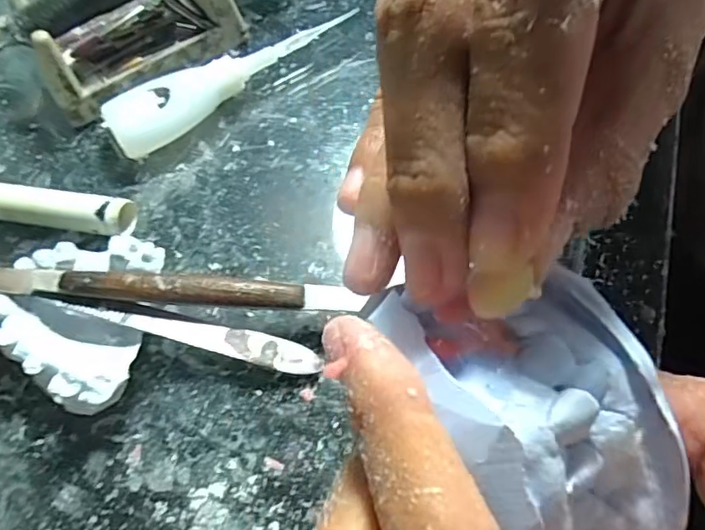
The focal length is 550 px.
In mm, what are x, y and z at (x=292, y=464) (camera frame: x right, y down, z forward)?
(-20, 64, 183)

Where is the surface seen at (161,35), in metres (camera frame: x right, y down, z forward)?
(-0.099, -0.119, 0.277)

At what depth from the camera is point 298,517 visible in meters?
0.175

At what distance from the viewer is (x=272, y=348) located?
19.6cm

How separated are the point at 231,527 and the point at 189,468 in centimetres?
2.3

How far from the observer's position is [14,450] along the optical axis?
0.620 ft

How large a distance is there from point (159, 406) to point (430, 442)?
14.2 cm

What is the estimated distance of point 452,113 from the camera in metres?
0.085

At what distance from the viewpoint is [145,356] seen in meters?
0.202

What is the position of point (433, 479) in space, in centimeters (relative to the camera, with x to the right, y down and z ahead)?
(1.0, 2.7, 7.3)

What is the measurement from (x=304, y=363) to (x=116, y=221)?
0.096 meters

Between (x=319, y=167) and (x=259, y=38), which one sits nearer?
(x=319, y=167)

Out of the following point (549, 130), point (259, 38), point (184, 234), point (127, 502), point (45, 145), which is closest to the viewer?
point (549, 130)

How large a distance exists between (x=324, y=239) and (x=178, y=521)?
0.362 ft

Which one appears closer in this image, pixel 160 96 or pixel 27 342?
pixel 27 342

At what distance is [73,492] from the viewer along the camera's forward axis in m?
0.182

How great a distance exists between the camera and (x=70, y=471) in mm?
185

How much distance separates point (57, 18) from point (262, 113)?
0.100m

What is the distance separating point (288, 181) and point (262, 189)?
1.2 cm

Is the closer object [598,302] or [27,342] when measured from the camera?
[598,302]

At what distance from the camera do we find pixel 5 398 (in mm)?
197

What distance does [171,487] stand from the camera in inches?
7.11

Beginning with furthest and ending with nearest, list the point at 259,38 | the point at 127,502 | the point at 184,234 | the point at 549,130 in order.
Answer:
the point at 259,38 → the point at 184,234 → the point at 127,502 → the point at 549,130
